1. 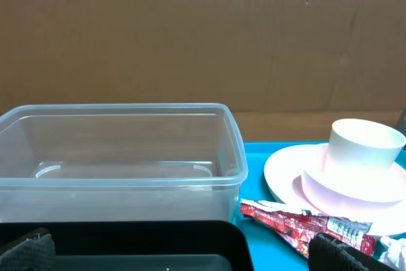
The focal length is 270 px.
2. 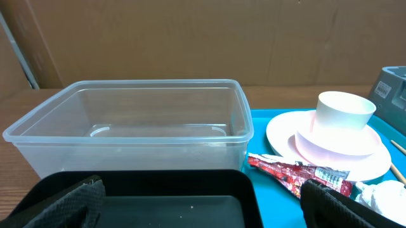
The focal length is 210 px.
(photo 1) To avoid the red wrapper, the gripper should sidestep left.
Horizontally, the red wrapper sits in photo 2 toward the right.
